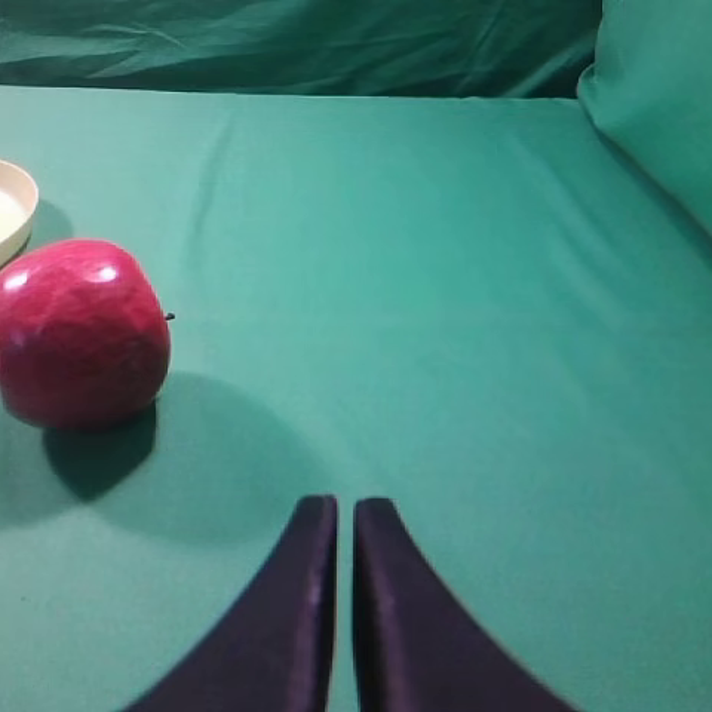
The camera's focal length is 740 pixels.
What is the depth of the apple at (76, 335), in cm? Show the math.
True size ≈ 7.8 cm
Endpoints: (49, 245), (104, 427)
Size in the image = √((104 - 49)² + (427 - 245)²) = 190 px
Distance from the camera = focal length · true size / size in the image = 740 · 7.8 / 190 = 30.4 cm
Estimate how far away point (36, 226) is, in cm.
47.4
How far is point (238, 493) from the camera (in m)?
0.302
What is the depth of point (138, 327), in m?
0.297
